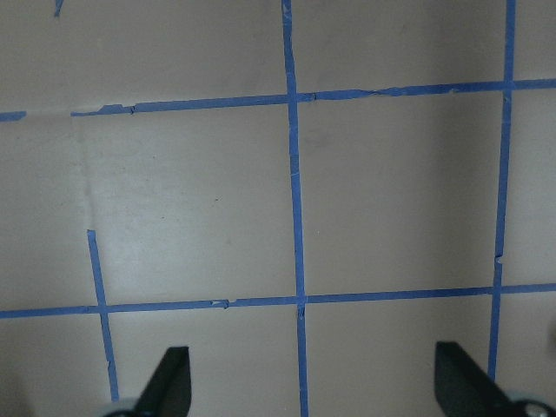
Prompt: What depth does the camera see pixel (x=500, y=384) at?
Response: approximately 0.521 metres

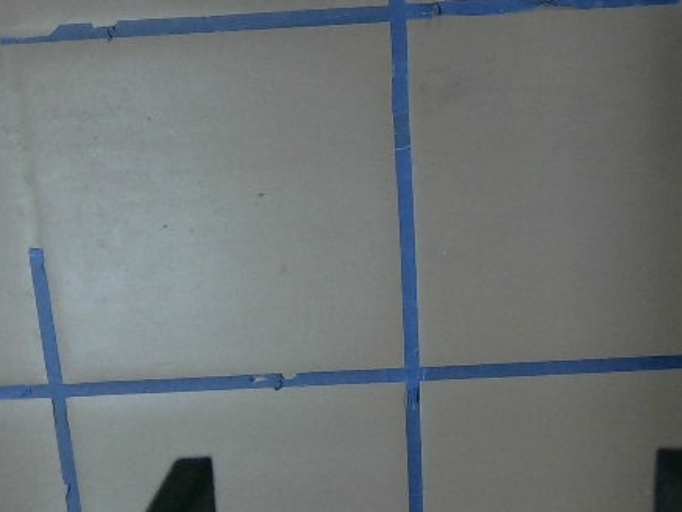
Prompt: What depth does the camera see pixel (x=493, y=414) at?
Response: approximately 0.509 metres

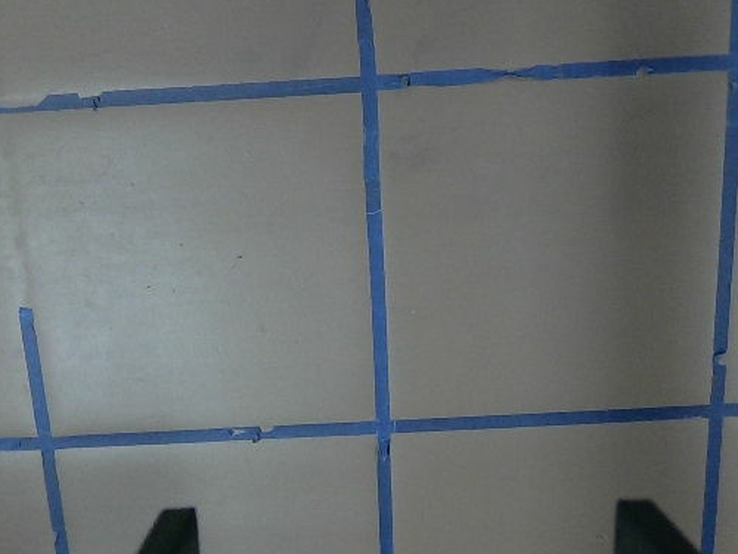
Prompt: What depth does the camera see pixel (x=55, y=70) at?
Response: approximately 0.443 metres

